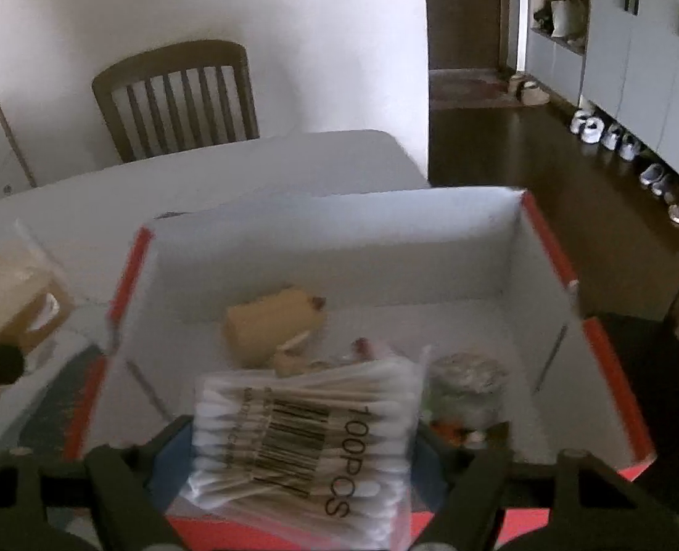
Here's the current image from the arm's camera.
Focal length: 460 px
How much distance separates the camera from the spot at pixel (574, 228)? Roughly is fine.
167 centimetres
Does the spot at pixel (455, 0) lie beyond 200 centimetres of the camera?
yes
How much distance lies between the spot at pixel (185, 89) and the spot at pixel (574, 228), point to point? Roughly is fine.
149 centimetres
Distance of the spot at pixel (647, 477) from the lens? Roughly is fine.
51 centimetres
